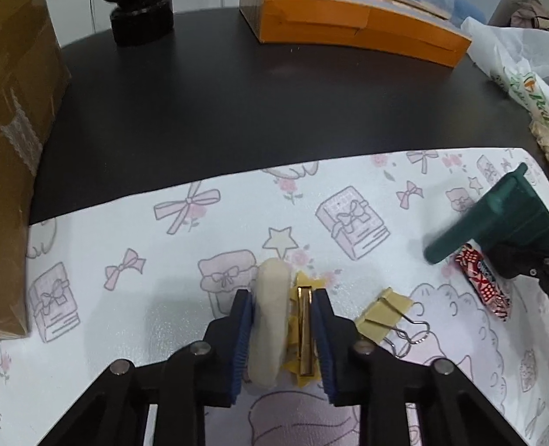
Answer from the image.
depth of point (102, 364) = 104 mm
point (154, 327) vs point (144, 143) closest = point (154, 327)
distance point (144, 143) to point (102, 364) = 144 mm
distant one of point (66, 305), point (489, 255) = point (489, 255)
point (264, 12) distance from viewpoint = 210 mm
